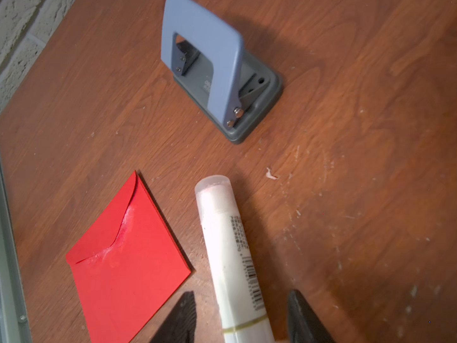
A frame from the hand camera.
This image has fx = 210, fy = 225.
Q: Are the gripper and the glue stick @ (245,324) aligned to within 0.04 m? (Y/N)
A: Y
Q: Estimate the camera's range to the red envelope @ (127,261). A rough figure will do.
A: about 0.18 m
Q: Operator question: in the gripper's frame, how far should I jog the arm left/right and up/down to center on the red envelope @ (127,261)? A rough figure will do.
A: left 0.10 m, then down 0.05 m
